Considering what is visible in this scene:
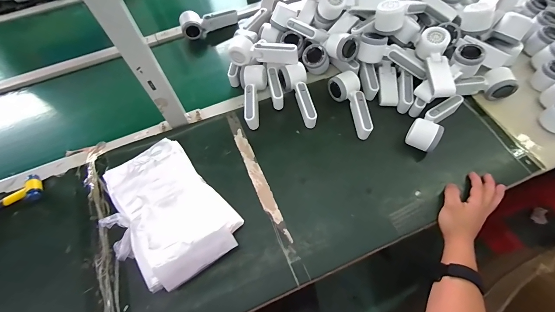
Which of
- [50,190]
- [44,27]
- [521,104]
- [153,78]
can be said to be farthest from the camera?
[44,27]

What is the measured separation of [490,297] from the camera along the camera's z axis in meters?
0.61

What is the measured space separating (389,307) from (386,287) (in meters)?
0.07

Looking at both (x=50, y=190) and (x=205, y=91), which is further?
(x=205, y=91)

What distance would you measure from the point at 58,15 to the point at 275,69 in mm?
932

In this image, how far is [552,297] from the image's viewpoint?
92.3cm

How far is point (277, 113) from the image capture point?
2.087 feet

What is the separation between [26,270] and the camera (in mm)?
499

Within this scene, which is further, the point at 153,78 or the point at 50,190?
the point at 50,190

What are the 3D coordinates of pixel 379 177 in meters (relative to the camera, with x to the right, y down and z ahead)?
(0.211, 0.045, 0.552)

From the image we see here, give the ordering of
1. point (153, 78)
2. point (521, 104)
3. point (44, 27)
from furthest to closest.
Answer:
1. point (44, 27)
2. point (521, 104)
3. point (153, 78)

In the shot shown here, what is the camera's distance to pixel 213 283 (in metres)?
0.46

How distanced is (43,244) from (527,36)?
1.19 meters

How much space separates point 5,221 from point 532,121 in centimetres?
112.3

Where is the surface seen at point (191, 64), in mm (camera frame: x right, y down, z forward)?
(-259, -277, 807)

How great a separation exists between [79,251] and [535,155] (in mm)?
928

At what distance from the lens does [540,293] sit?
957mm

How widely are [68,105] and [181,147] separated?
1.900 ft

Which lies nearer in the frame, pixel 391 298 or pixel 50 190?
pixel 50 190

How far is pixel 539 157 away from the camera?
55.4 cm

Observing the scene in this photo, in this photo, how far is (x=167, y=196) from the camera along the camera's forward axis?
480mm

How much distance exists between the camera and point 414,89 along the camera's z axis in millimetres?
589

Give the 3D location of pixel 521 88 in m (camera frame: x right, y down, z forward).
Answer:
(0.579, -0.159, 0.637)
